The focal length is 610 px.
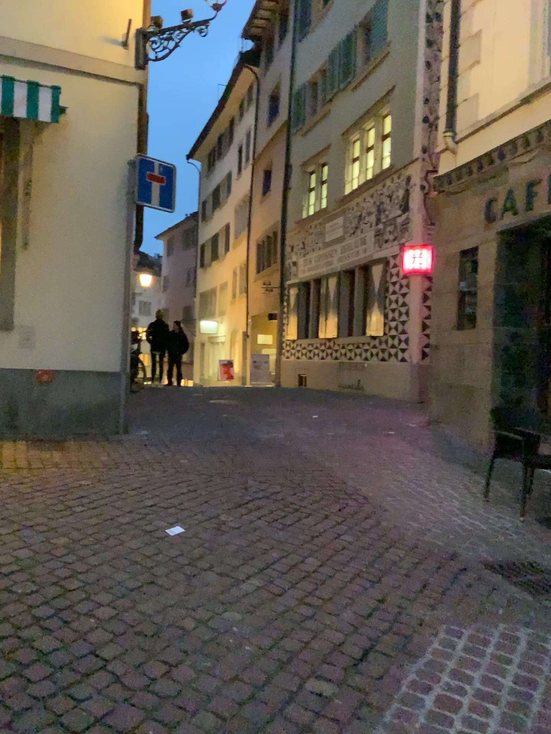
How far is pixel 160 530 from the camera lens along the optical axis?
3738 millimetres

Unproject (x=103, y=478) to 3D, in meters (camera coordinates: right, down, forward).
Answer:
(-1.33, 0.93, 4.72)

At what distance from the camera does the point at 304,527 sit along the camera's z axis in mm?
4078

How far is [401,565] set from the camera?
142 inches

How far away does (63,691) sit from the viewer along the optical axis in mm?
2145

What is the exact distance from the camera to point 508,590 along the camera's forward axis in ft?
11.2

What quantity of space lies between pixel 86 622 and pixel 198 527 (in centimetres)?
131

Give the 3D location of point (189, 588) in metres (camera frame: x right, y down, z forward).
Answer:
(-0.42, 1.14, 3.02)

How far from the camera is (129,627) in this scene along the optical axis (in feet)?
8.50

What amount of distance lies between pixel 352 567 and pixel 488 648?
0.92m

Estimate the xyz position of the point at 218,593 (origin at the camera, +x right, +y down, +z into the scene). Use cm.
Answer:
(-28, 115, 300)

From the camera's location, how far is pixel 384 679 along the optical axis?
241cm

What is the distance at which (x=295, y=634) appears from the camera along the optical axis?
8.86 feet

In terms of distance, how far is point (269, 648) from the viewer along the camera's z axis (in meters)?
2.57
